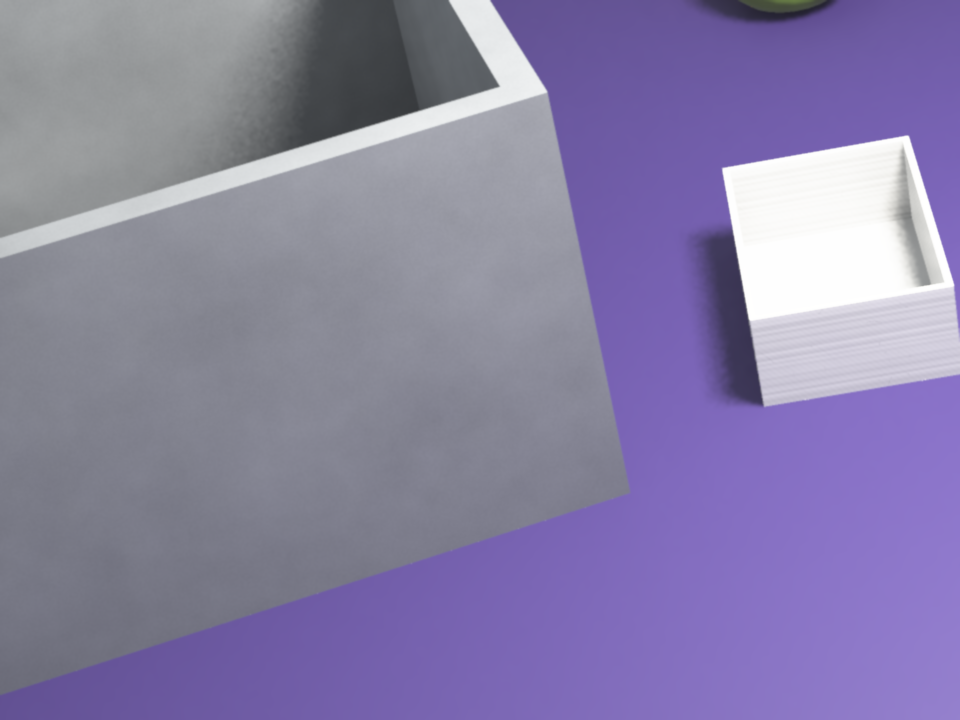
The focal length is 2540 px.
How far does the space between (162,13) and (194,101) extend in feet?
0.142

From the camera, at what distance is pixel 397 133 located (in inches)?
32.79

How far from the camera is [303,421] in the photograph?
87.9 centimetres

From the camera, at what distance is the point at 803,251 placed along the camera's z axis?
103.2 cm

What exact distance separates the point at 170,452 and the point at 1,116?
0.250m

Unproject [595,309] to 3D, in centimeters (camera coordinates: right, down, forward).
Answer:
(4.7, -2.1, 103.3)

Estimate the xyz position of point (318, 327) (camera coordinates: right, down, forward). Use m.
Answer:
(-0.055, -0.011, 0.861)

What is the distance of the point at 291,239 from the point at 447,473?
11.5 centimetres

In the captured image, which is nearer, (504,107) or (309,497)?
(504,107)

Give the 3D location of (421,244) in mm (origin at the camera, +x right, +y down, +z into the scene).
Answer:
(-20, -39, 854)

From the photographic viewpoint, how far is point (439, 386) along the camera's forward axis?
2.905 feet

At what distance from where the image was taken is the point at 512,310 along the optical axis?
0.877 meters

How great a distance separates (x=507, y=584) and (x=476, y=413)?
2.45 inches

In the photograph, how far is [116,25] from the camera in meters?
1.053

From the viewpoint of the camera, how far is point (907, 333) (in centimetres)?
93.9

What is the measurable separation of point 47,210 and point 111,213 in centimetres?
27.1

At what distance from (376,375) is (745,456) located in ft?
0.488

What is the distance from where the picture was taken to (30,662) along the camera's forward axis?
90.3 centimetres

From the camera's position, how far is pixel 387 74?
3.595 feet
